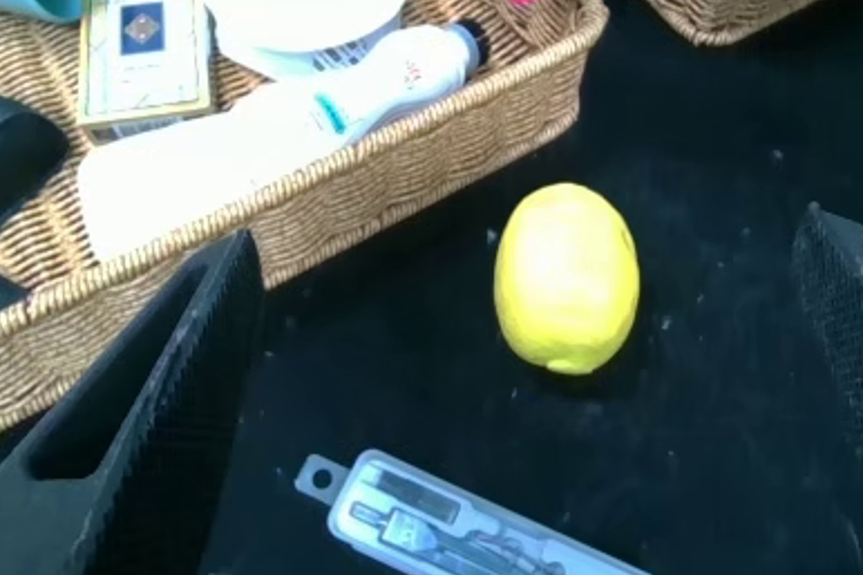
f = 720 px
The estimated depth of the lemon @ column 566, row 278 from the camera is 11 inches.
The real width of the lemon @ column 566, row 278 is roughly 2 inches.
